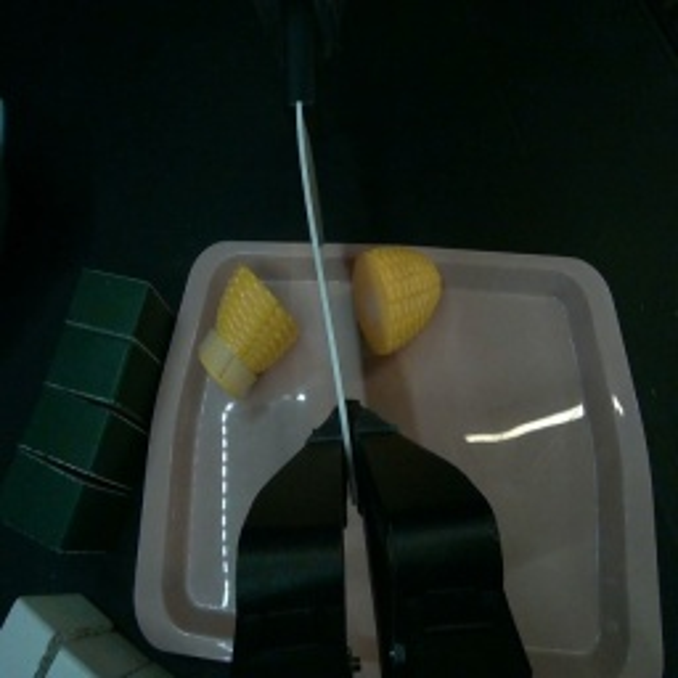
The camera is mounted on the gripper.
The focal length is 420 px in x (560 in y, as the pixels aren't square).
<question>What's the camera's distance to the pink board at (546, 520)?
1. 18.7 centimetres
2. 26.3 centimetres</question>
<answer>1</answer>
<question>Identify whichever of the spot at (454, 244) and the spot at (46, 406) lies farther from the camera.
1. the spot at (454, 244)
2. the spot at (46, 406)</question>
<answer>1</answer>
<question>Where along the depth axis is the spot at (541, 83), counting from the camera?
1. 25.9 centimetres
2. 16.8 centimetres</question>
<answer>1</answer>
<question>Is the spot at (199, 112) at less than 60 centimetres from the camera?
1. Yes
2. No</question>
<answer>1</answer>
<question>Tell me whether the spot at (30, 86) is closer to the camera than the spot at (186, 557).
1. No
2. Yes</question>
<answer>1</answer>
<question>Find the distance between the spot at (80, 377) and the camera.
1. 37.3 centimetres
2. 74.5 centimetres
3. 18.7 centimetres</question>
<answer>3</answer>
<question>Say how far the pink board at (546, 520) is from the spot at (80, 377).
1. 21.7 centimetres
2. 14.0 centimetres</question>
<answer>1</answer>
